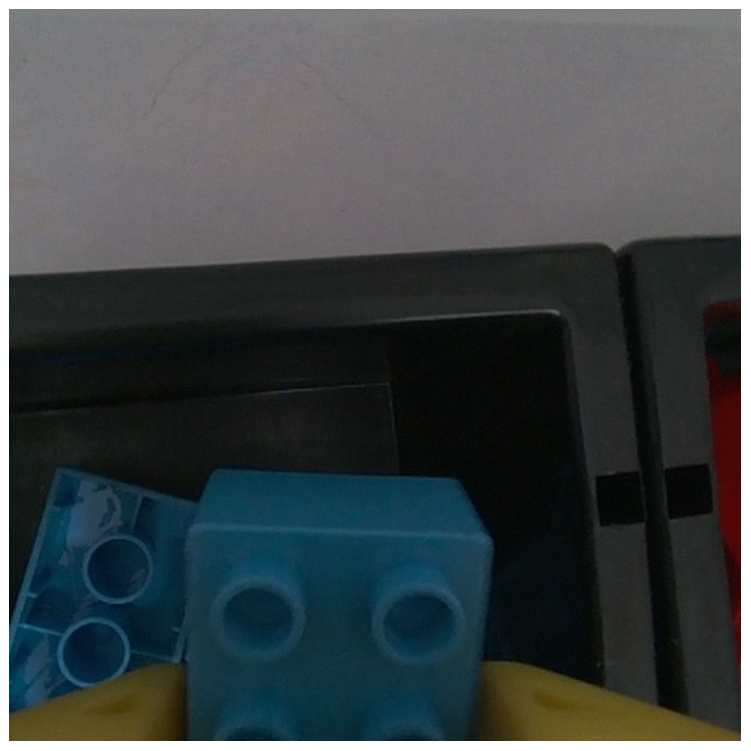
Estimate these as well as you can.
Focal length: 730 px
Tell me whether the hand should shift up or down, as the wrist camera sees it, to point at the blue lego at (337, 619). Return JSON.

{"result": "up"}

